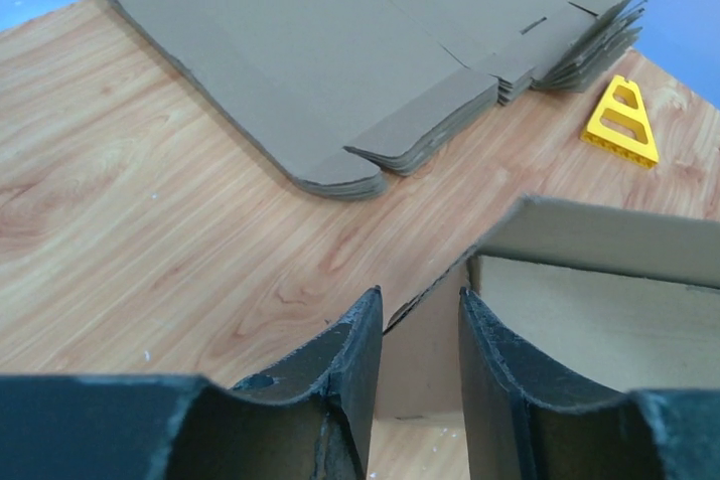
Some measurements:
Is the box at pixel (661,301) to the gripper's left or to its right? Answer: I'd say right.
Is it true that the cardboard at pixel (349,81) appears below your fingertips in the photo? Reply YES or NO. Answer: NO.
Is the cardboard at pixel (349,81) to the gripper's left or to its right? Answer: I'd say left.
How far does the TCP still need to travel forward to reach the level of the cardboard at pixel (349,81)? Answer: That'd be 0.315 meters.
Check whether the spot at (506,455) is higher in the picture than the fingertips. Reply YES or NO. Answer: NO.
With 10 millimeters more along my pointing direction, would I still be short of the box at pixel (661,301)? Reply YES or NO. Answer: YES
